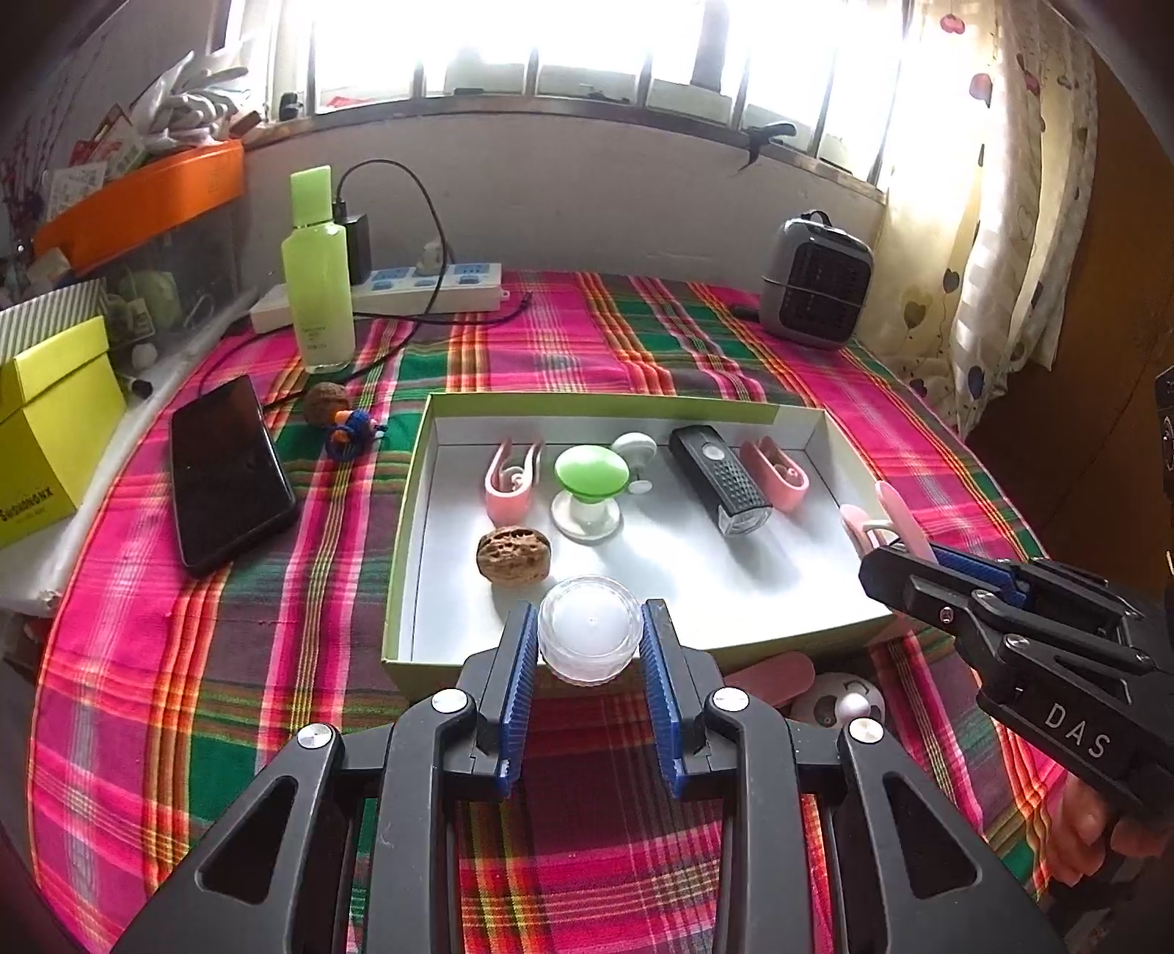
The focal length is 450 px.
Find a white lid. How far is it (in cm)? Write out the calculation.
Pixel: (588, 621)
Opposite edges: (590, 576), (590, 685)
Size in pixels = 685 - 576 = 109 px
Real size ≈ 2.8 cm
Depth = focal length × real size / size in pixels = 450 × 2.8 / 109 = 11.6 cm
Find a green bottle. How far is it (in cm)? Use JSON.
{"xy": [315, 273], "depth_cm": 23.9}
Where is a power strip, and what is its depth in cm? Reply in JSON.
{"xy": [470, 286], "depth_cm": 36.2}
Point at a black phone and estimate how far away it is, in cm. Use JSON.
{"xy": [230, 488], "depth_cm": 19.1}
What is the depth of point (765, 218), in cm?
52.5
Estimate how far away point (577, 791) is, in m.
0.13
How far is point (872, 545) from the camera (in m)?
0.13
